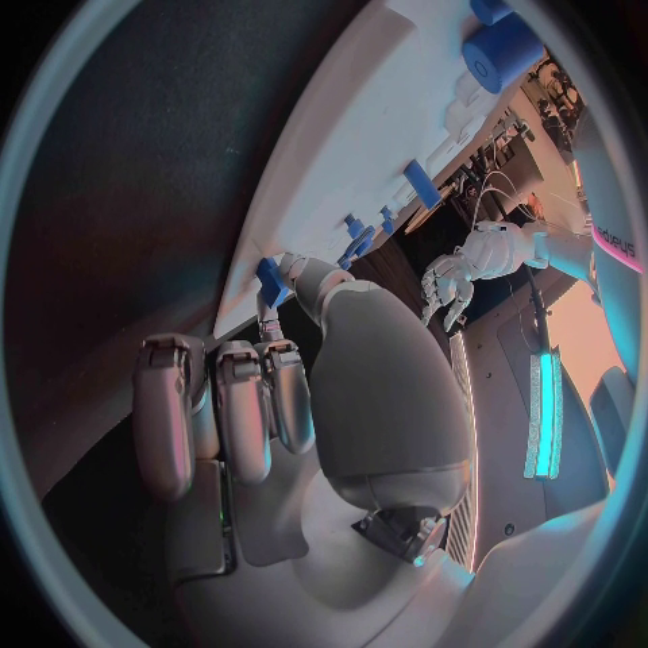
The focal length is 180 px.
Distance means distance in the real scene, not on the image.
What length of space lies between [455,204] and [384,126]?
261.6cm

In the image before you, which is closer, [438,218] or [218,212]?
[218,212]

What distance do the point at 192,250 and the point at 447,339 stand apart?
294.7 cm

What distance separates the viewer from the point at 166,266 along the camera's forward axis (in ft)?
0.22

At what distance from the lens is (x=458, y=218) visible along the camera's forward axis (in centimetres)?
182.1

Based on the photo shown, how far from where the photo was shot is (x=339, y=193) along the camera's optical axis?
102 millimetres

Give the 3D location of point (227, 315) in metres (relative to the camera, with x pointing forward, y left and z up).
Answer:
(0.154, 0.084, 0.007)

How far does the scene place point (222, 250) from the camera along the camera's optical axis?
0.09 metres

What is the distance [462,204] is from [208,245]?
257.9cm

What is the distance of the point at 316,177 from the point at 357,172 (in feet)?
0.11

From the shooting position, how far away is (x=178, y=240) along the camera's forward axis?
64mm

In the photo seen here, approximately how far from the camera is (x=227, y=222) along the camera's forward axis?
0.265ft

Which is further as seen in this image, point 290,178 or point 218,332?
point 218,332

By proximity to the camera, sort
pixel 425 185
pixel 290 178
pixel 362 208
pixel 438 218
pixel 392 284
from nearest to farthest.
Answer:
pixel 290 178 < pixel 425 185 < pixel 362 208 < pixel 392 284 < pixel 438 218

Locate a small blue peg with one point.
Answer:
[269, 280]

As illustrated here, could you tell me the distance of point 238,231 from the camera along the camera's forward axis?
93 mm

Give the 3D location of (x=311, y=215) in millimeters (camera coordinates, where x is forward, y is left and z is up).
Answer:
(103, 5, 53)

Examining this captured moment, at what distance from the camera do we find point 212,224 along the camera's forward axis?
74mm
